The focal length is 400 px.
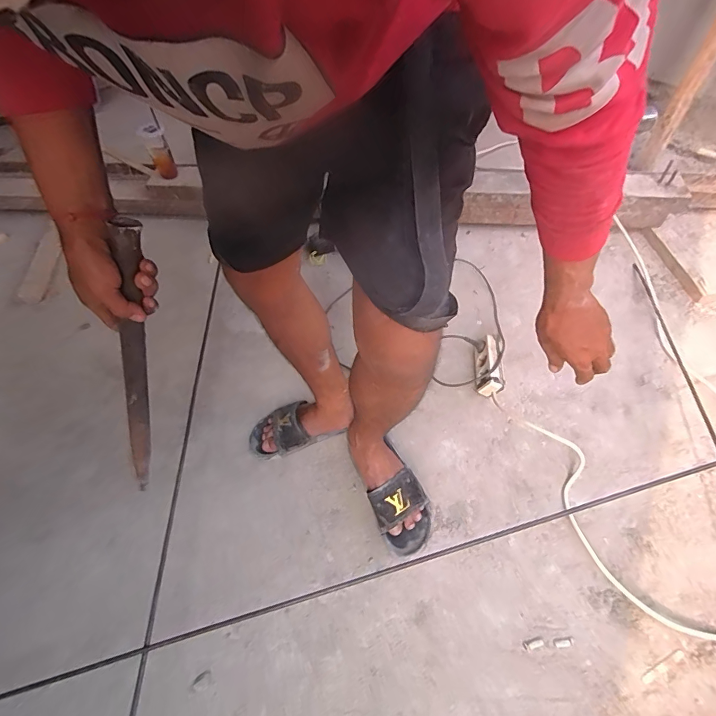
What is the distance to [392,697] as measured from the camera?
666mm

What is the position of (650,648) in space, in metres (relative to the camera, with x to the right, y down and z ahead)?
(0.495, 0.491, 0.685)

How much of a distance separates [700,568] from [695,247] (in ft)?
3.165

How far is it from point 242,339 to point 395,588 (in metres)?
0.720

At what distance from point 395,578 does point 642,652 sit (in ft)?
1.390

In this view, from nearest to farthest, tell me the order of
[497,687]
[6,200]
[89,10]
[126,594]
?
1. [89,10]
2. [497,687]
3. [126,594]
4. [6,200]

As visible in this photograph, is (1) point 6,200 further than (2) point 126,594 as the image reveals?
Yes

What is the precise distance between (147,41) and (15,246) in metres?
1.641

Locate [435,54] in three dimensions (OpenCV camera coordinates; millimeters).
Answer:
(68, -266, 355)

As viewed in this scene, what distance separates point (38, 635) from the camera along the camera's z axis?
75.1 cm

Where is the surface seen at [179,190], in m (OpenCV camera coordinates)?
(-0.585, -0.549, 1.323)

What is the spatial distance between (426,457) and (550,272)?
0.556 meters

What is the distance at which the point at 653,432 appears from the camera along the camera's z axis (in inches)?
36.08

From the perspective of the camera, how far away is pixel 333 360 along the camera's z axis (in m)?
0.831

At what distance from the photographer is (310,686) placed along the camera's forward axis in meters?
0.680

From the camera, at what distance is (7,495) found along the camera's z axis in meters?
1.117

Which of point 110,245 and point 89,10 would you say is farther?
point 110,245

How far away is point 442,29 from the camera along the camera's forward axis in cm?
34.8

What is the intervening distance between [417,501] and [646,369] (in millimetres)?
703

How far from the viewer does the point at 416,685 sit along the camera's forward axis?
0.669m

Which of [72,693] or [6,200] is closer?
[72,693]

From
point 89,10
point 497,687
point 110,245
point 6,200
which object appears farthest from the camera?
point 6,200

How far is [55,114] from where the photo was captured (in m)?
0.385
